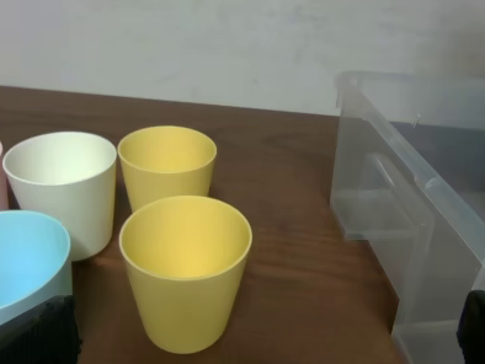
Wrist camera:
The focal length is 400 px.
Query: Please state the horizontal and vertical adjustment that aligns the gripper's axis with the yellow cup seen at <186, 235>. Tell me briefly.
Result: Go 51 mm left and 86 mm down.
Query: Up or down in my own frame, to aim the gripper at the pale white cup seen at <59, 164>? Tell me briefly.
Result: It's down.
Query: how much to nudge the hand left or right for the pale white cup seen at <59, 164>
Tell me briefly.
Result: Probably 164 mm left.
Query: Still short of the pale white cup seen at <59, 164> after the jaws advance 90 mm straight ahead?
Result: Yes
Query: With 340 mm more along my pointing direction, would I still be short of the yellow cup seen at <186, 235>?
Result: No
